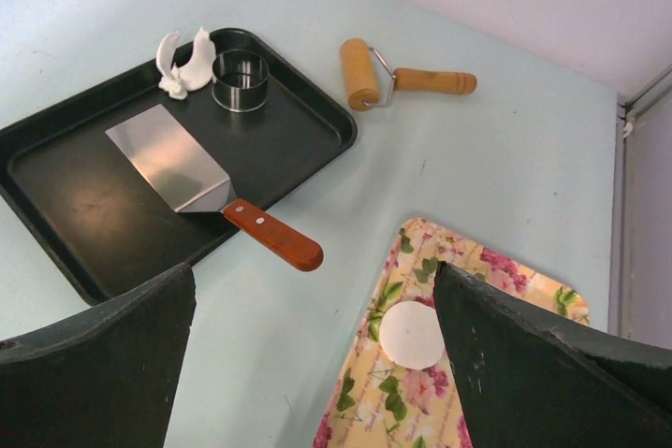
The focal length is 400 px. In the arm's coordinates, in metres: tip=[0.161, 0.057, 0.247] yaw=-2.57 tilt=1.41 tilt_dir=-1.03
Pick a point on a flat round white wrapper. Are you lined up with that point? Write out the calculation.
Flat round white wrapper: pixel (410, 336)
Where the gripper would land if lowered straight down: (275, 377)
Error right in the picture ≈ 0.125 m
Error up in the picture ≈ 0.037 m
Picture right, in the arm's axes = (cos(yaw), sin(yaw)) = (cos(-2.57), sin(-2.57)) = (-0.841, -0.541)
Picture up, in the arm's axes = (-sin(yaw), cos(yaw)) = (0.541, -0.841)
Move = error right × picture right + error up × picture up = 0.125 × (-0.841, -0.541) + 0.037 × (0.541, -0.841) = (-0.085, -0.099) m
Goal = tip + move = (0.161, 0.057) + (-0.085, -0.099) = (0.076, -0.042) m
Length of the move = √((-0.085)² + (-0.099)²) = 0.130 m
Lined up (within 0.02 m)? 0.130 ≥ 0.02, so no
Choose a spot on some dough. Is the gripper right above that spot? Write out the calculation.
Dough: pixel (200, 70)
Where the gripper would land if lowered straight down: (275, 377)
Error right in the picture ≈ -0.111 m
Error up in the picture ≈ 0.356 m
Picture right, in the arm's axes = (cos(yaw), sin(yaw)) = (cos(-2.57), sin(-2.57)) = (-0.841, -0.541)
Picture up, in the arm's axes = (-sin(yaw), cos(yaw)) = (0.541, -0.841)
Move = error right × picture right + error up × picture up = -0.111 × (-0.841, -0.541) + 0.356 × (0.541, -0.841) = (0.286, -0.239) m
Goal = tip + move = (0.161, 0.057) + (0.286, -0.239) = (0.447, -0.182) m
Length of the move = √(0.286² + (-0.239)²) = 0.373 m
Lined up (within 0.02 m)? 0.373 ≥ 0.02, so no
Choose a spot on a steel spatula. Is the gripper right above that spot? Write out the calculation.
Steel spatula: pixel (168, 153)
Where the gripper would land if lowered straight down: (275, 377)
Error right in the picture ≈ -0.130 m
Error up in the picture ≈ 0.231 m
Picture right, in the arm's axes = (cos(yaw), sin(yaw)) = (cos(-2.57), sin(-2.57)) = (-0.841, -0.541)
Picture up, in the arm's axes = (-sin(yaw), cos(yaw)) = (0.541, -0.841)
Move = error right × picture right + error up × picture up = -0.130 × (-0.841, -0.541) + 0.231 × (0.541, -0.841) = (0.234, -0.124) m
Goal = tip + move = (0.161, 0.057) + (0.234, -0.124) = (0.395, -0.067) m
Length of the move = √(0.234² + (-0.124)²) = 0.265 m
Lined up (within 0.02 m)? 0.265 ≥ 0.02, so no
